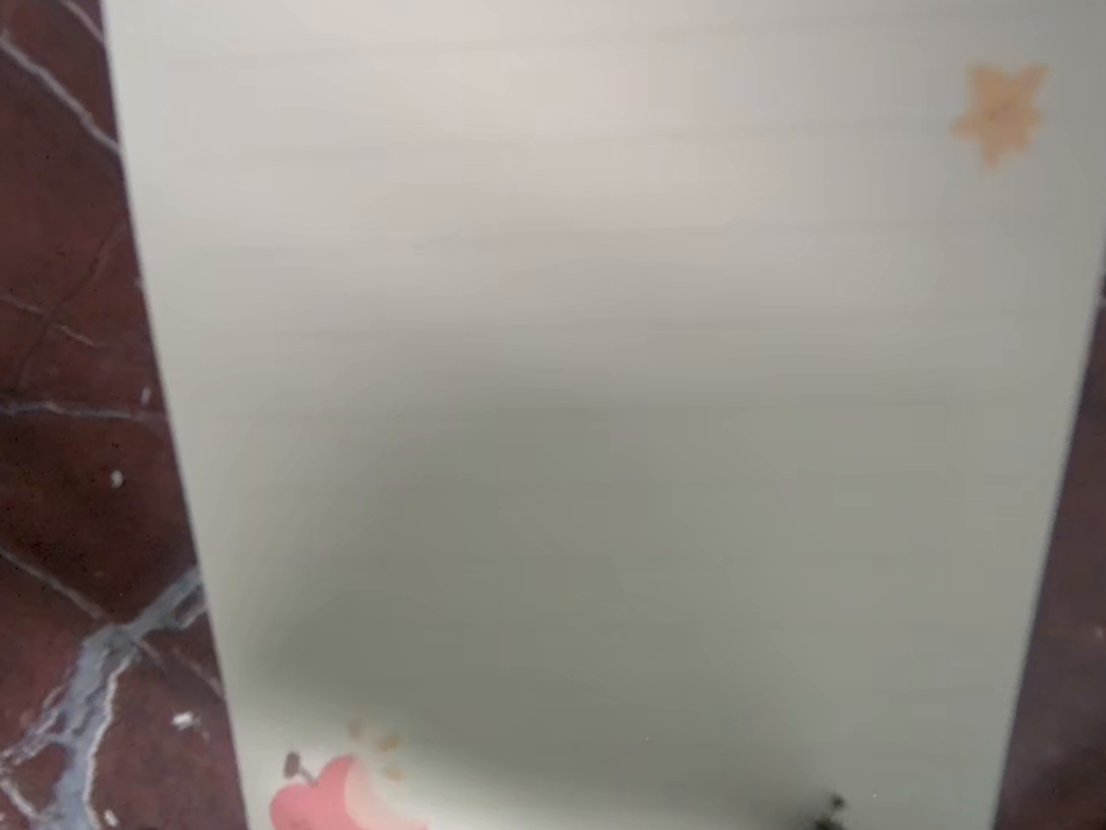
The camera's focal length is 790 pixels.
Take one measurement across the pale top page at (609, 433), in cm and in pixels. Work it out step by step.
True size ≈ 10.5 cm
Edge pixels: (183, 472), (1075, 391)
Size in pixels = √((1075 − 183)² + (472 − 391)²) = 896 px
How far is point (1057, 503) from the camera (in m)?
0.094
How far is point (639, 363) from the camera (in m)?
0.089
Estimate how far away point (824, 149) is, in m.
0.079
